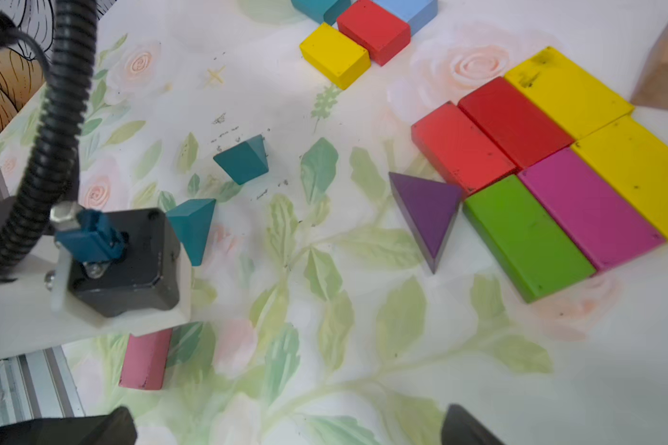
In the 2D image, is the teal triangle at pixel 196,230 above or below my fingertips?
above
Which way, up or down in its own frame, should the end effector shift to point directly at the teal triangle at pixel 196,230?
down
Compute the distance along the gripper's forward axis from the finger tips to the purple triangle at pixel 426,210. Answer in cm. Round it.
10
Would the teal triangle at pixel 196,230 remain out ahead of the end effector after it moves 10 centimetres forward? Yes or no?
yes
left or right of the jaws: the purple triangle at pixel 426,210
right
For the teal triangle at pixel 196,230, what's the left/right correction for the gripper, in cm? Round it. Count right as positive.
-7
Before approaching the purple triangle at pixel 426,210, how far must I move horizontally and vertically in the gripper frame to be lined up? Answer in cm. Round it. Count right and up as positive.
(8, 2)
